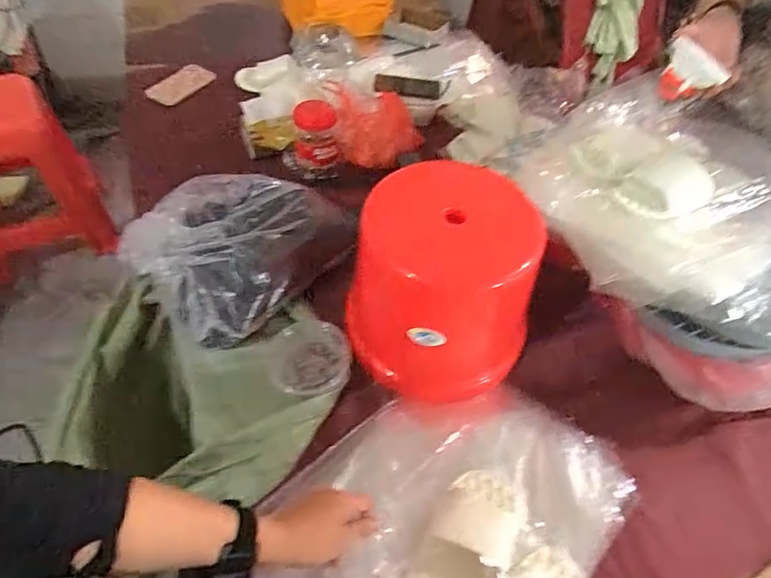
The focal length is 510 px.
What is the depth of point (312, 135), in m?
1.028
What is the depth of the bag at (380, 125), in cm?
113.4
